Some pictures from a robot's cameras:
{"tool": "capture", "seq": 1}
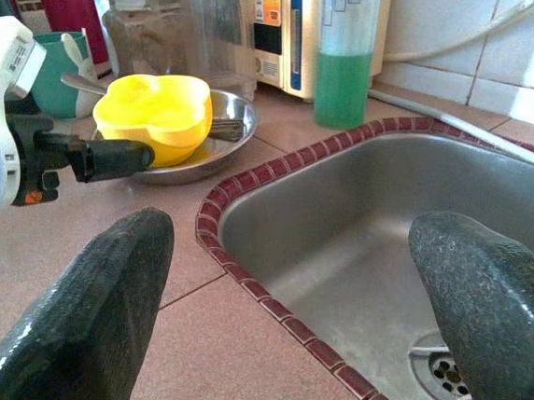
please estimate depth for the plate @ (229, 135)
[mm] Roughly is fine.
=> 358 millimetres, roughly.
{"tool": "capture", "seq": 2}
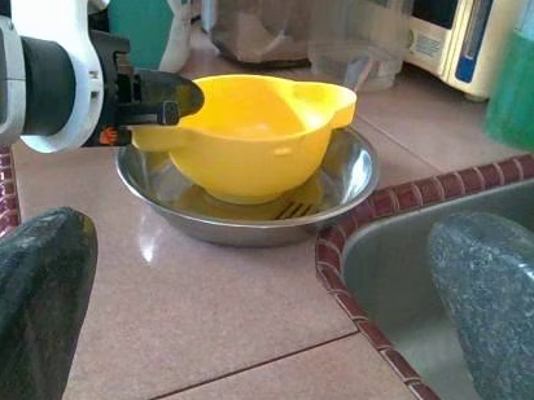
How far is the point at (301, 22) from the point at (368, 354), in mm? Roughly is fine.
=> About 369 millimetres, straight-line.
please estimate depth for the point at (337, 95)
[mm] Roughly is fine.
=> 350 millimetres, roughly.
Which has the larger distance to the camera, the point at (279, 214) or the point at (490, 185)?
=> The point at (490, 185) is more distant.
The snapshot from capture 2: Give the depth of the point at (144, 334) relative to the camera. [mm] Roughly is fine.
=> Its depth is about 239 millimetres.
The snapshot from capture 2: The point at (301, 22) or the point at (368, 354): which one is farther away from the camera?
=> My answer is the point at (301, 22).
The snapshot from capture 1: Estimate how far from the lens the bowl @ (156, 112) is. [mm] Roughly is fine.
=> It's roughly 347 millimetres from the lens.
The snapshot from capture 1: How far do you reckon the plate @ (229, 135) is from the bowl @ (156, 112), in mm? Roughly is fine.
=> Around 71 millimetres, point to point.
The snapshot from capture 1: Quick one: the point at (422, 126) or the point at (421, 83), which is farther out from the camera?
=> The point at (421, 83) is deeper.
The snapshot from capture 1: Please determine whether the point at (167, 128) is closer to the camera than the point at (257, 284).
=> no
